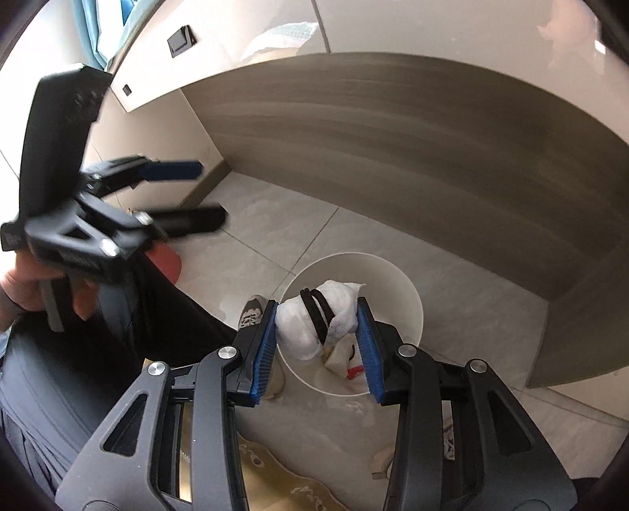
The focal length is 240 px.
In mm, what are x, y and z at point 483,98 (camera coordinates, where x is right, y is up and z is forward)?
(265, 237, 260)

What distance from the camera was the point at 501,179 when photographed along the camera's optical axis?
0.35m

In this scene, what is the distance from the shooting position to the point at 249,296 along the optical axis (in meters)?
0.76

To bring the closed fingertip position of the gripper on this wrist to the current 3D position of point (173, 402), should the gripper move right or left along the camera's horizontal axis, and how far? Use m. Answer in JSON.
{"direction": "left", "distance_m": 0.048}

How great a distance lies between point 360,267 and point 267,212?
58.9cm

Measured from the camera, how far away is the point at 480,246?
0.53 m

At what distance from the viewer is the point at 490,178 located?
1.223 ft

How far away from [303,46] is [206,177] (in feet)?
3.62

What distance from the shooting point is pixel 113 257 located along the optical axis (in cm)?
7.4

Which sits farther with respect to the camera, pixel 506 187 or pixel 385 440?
pixel 385 440

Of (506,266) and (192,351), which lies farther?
(506,266)

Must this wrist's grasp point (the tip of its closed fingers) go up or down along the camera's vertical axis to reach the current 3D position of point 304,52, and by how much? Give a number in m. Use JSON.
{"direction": "up", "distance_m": 0.200}

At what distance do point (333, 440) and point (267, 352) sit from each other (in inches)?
23.12

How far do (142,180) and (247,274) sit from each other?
0.66 m

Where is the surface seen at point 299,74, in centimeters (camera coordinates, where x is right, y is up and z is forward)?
(-3.7, 39.2, 44.6)

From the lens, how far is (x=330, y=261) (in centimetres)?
43.7

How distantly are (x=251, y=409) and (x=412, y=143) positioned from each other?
77.7cm

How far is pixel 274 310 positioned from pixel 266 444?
0.64m

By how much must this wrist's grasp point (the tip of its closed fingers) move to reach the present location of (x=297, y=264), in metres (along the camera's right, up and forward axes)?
(-0.062, -0.015, 0.644)

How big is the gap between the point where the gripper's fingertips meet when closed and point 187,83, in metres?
0.39

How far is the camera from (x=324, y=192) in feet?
2.72

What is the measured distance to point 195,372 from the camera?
0.07 meters

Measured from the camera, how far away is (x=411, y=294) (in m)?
0.37

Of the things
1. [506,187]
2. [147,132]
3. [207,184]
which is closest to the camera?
[506,187]

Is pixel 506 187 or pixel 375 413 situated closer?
pixel 506 187

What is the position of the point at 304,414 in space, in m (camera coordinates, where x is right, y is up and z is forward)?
(-0.030, -0.431, 0.521)

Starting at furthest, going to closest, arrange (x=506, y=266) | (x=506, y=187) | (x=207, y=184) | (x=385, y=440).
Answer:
(x=207, y=184) → (x=506, y=266) → (x=385, y=440) → (x=506, y=187)
